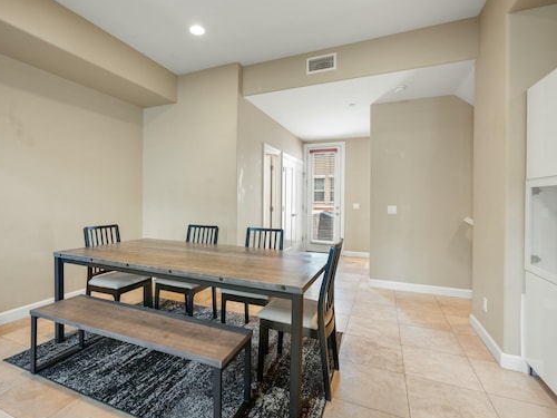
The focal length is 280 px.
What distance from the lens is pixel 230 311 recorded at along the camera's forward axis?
3.20 m

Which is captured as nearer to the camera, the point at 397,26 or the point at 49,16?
the point at 49,16

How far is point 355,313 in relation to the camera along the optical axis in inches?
131

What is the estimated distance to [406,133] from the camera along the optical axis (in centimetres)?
410

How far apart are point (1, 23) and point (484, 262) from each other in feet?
15.4

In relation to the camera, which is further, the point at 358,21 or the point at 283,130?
the point at 283,130

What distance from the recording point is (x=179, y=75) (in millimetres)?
3934

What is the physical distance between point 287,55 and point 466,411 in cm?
374

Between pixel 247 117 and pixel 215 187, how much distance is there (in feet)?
3.74

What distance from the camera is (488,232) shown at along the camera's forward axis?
2661 mm

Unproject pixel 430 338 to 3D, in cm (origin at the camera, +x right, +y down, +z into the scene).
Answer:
(140, 121, 280)

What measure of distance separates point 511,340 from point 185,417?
243 centimetres

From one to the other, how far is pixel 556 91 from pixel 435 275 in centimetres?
276

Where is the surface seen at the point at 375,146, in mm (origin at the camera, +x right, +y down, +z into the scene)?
(1420, -940, 4266)

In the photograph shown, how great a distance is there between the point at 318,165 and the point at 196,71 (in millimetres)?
3782

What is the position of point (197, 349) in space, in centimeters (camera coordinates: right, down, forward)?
(-45, 77, 153)

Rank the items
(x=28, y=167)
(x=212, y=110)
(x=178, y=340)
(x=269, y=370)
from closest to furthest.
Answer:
(x=178, y=340), (x=269, y=370), (x=28, y=167), (x=212, y=110)

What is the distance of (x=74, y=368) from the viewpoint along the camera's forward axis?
199 cm

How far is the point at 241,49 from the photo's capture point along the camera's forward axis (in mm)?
3325

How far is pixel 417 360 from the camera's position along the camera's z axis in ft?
7.89

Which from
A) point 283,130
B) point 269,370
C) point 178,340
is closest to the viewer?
point 178,340

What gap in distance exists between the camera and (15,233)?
2685mm

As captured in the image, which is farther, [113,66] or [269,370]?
[113,66]
